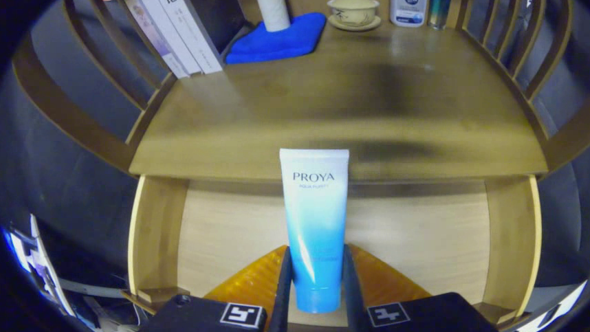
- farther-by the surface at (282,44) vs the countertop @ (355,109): 6.1 cm
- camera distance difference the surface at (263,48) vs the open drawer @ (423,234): 4.6 cm
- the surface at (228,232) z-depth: 29.5 cm
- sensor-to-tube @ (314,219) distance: 11.7 cm
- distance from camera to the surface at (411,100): 20.0 cm
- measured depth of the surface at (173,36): 22.1 cm
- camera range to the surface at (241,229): 29.3 cm
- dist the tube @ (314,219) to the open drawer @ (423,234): 19.6 cm
